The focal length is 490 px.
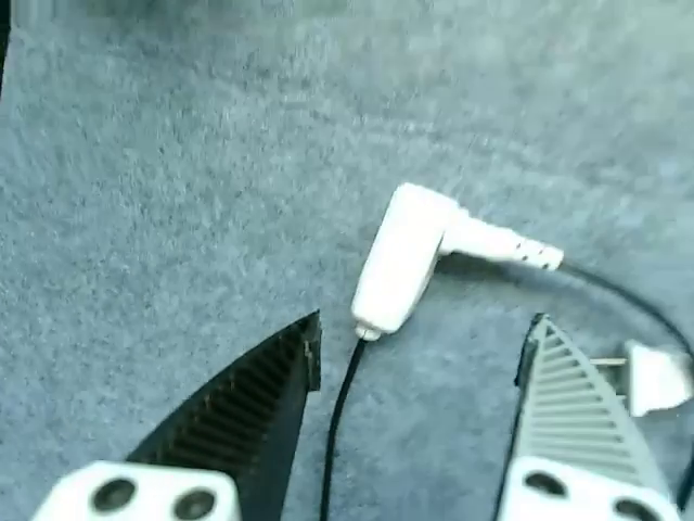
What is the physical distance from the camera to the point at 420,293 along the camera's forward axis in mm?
174

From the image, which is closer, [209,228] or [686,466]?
[686,466]

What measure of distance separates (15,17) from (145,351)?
0.571 feet

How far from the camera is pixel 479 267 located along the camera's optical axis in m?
0.185

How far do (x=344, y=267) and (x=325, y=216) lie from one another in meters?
0.022

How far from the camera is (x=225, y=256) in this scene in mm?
217

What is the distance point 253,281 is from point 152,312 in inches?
2.21

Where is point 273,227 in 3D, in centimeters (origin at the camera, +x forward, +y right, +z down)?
(20.8, -3.1, -1.4)

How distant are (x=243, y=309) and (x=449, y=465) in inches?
4.25

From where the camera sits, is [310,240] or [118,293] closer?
[310,240]

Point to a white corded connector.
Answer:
[399,261]

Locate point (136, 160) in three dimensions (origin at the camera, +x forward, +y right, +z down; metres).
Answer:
(0.225, -0.097, -0.046)

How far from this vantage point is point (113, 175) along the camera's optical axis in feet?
0.753

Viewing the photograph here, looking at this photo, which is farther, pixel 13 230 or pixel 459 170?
pixel 13 230

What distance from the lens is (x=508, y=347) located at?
185mm

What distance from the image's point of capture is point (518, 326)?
0.183 meters

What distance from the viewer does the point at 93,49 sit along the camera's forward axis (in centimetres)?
22.4

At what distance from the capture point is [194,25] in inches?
8.17
